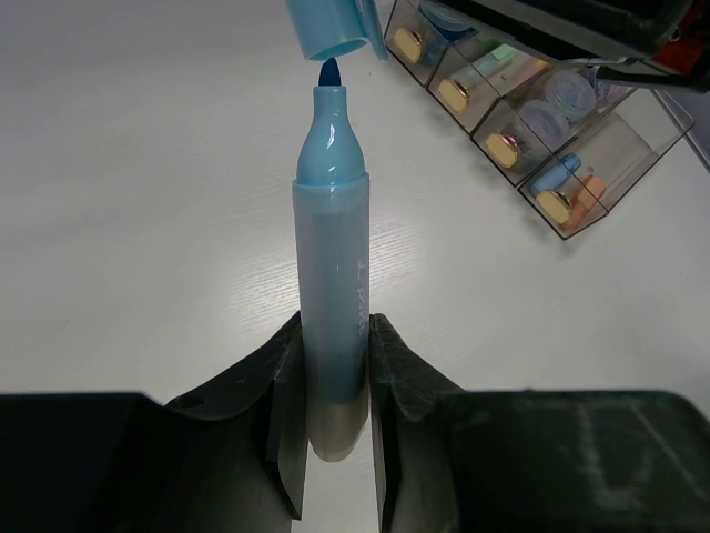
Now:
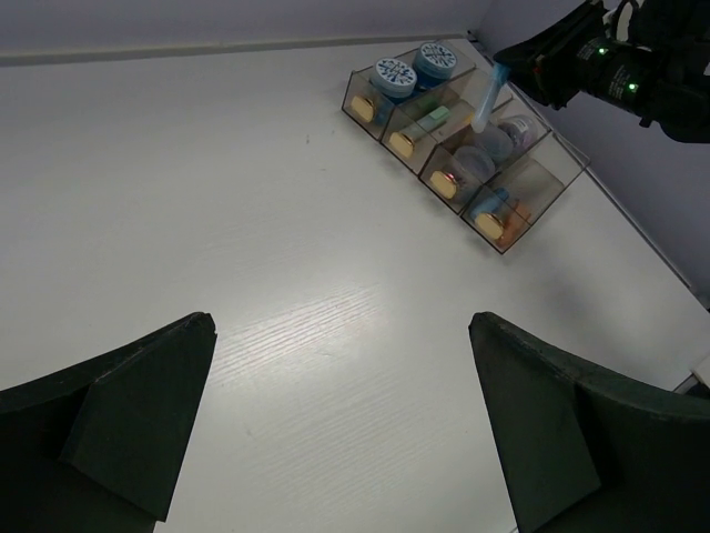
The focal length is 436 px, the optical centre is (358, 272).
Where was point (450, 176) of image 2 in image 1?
[511, 139]
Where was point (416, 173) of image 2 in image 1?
[468, 132]
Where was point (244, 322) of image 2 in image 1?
[243, 316]
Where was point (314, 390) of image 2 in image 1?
hidden
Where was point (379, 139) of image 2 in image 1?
[426, 85]
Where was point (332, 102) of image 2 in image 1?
hidden
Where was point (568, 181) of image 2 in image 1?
[663, 149]
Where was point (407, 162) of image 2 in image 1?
[459, 118]
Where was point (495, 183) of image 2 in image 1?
[566, 150]
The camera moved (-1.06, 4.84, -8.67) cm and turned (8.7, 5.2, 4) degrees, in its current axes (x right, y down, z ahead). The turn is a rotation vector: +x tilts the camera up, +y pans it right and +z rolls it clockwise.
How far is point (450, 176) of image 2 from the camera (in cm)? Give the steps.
Same point in image 1: (511, 139)
Lens distortion: small
Without the rotation = (511, 139) rotated by (-8.7, -5.2, -4) degrees = (457, 203)
Shift in y = 203 - 176 = 27 px
Pixels from centre = 203 - 272 = -69 px
Depth = (focal length × move down - pixels from centre × move ahead) / shift = (436 × 4.84 - (-69) × (-8.67)) / 27 = (2110.24 - 598.23) / 27 = 1512.01 / 27 = 56.0 cm
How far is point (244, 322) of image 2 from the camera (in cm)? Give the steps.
Same point in image 1: (243, 316)
Lens distortion: small
Without the rotation = (243, 316) rotated by (-8.7, -5.2, -4) degrees = (201, 397)
Shift in y = 397 - 322 = 75 px
Pixels from centre = 397 - 272 = 125 px
Depth = (focal length × move down - pixels from centre × move ahead) / shift = (436 × 4.84 - 125 × (-8.67)) / 75 = (2110.24 - (-1083.75)) / 75 = 3193.99 / 75 = 42.6 cm
